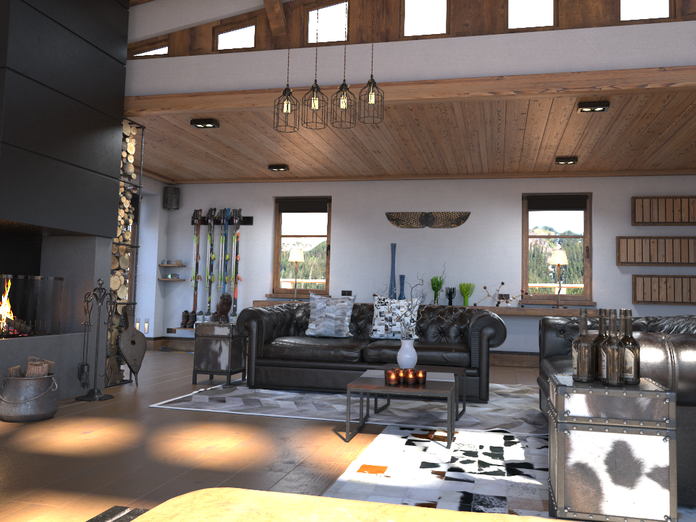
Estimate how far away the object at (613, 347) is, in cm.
228.6
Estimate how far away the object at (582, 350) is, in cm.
237.0
